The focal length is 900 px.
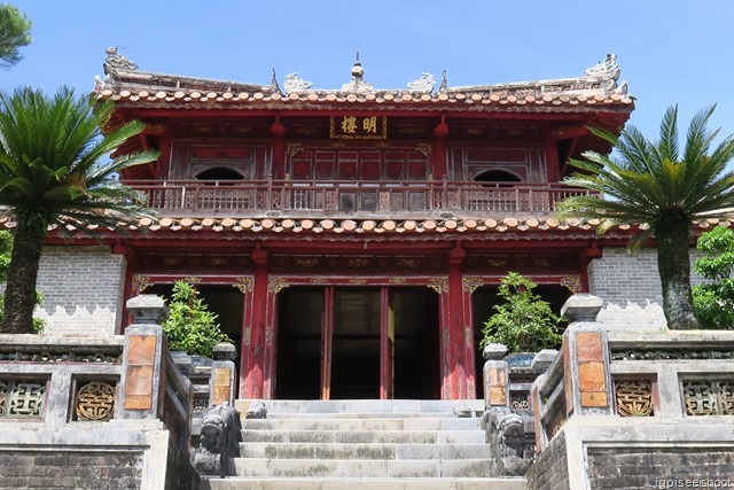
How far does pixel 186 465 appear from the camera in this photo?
753 cm

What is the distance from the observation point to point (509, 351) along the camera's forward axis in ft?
40.0

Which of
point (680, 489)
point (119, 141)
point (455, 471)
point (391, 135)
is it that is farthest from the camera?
point (391, 135)

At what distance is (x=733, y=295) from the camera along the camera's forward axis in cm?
1180

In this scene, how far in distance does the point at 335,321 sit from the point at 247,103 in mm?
5247

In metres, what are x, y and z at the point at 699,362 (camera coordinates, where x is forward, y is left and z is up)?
(6.77, -2.50, -0.88)

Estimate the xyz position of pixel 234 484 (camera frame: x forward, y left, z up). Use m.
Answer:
(8.12, 1.20, -2.17)

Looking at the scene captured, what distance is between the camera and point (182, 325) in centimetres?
1171

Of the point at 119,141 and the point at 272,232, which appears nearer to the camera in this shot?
the point at 119,141

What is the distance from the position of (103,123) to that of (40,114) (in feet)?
3.56

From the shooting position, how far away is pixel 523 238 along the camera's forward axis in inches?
550

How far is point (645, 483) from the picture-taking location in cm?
637

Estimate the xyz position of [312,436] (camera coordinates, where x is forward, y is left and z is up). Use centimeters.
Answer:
(962, 58, -205)

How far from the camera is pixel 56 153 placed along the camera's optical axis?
30.8ft

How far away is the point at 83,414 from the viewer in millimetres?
6871

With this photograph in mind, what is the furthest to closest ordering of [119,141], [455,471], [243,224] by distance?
[243,224], [119,141], [455,471]

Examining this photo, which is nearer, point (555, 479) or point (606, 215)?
point (555, 479)

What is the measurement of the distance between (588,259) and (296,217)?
191 inches

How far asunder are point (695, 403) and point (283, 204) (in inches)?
369

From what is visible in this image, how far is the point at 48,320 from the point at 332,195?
5.03 meters

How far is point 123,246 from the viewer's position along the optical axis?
1455 centimetres

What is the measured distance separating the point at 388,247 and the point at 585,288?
3306 mm

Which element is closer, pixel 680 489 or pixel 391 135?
pixel 680 489
